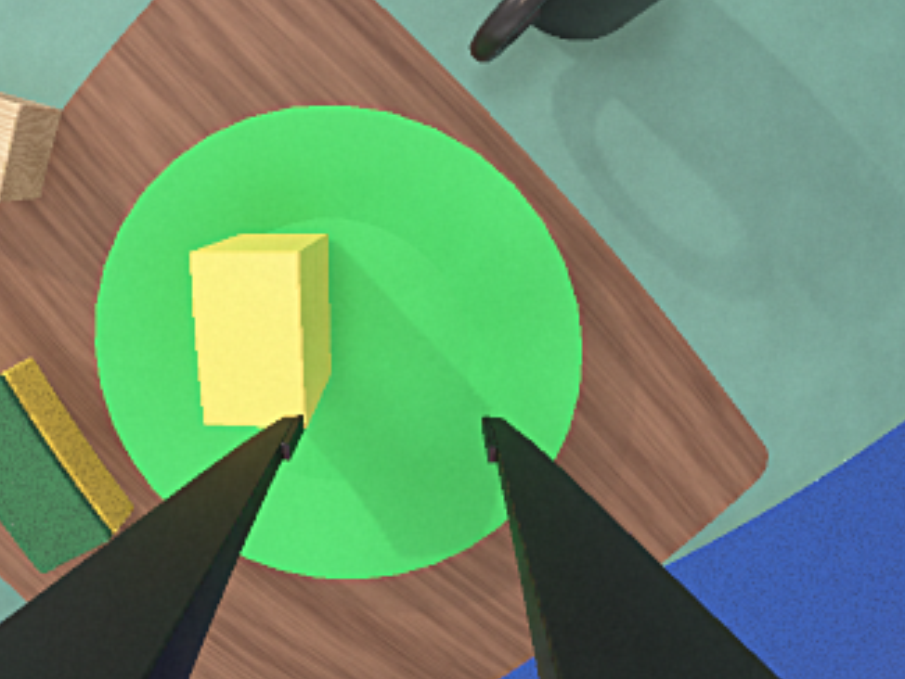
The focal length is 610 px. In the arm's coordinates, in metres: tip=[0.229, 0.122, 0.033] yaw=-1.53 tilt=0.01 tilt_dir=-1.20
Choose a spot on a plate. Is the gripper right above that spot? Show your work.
Plate: at (402, 329)
Going straight down, the gripper lands at: (404, 329)
Offset right in the picture: about -0.001 m
Offset up in the picture: about -0.001 m
Picture right, in the arm's axes = (cos(yaw), sin(yaw)) = (cos(-1.53), sin(-1.53)) = (0.041, -0.999)
Picture up, in the arm's axes = (-sin(yaw), cos(yaw)) = (0.999, 0.041)
Move = offset right * picture right + offset up * picture up = -0.001 * (0.041, -0.999) + (-0.001) * (0.999, 0.041) = (-0.001, 0.001) m
Target = tip + move = (0.229, 0.122) + (-0.001, 0.001) = (0.228, 0.123) m
Length of the move = sqrt((-0.001)^2 + 0.001^2) = 0.001 m
Lined up (within 0.02 m)? 0.001 < 0.02, so yes
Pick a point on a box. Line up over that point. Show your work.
Box: at (263, 326)
Going straight down, the gripper lands at: (404, 329)
Offset right in the picture: about -0.044 m
Offset up in the picture: about 0.017 m
Picture right, in the arm's axes = (cos(yaw), sin(yaw)) = (cos(-1.53), sin(-1.53)) = (0.041, -0.999)
Picture up, in the arm's axes = (-sin(yaw), cos(yaw)) = (0.999, 0.041)
Move = offset right * picture right + offset up * picture up = -0.044 * (0.041, -0.999) + 0.017 * (0.999, 0.041) = (0.015, 0.045) m
Target = tip + move = (0.229, 0.122) + (0.015, 0.045) = (0.244, 0.167) m
Length of the move = sqrt(0.015^2 + 0.045^2) = 0.047 m
Lined up to begin with (within 0.02 m)? 0.047 >= 0.02, so no
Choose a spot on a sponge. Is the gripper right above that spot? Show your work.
Sponge: at (34, 468)
Going straight down, the gripper lands at: (404, 329)
Offset right in the picture: about -0.180 m
Offset up in the picture: about -0.063 m
Picture right, in the arm's axes = (cos(yaw), sin(yaw)) = (cos(-1.53), sin(-1.53)) = (0.041, -0.999)
Picture up, in the arm's axes = (-sin(yaw), cos(yaw)) = (0.999, 0.041)
Move = offset right * picture right + offset up * picture up = -0.180 * (0.041, -0.999) + (-0.063) * (0.999, 0.041) = (-0.070, 0.177) m
Target = tip + move = (0.229, 0.122) + (-0.070, 0.177) = (0.159, 0.299) m
Length of the move = sqrt((-0.070)^2 + 0.177^2) = 0.190 m
Lined up (within 0.02 m)? 0.190 >= 0.02, so no
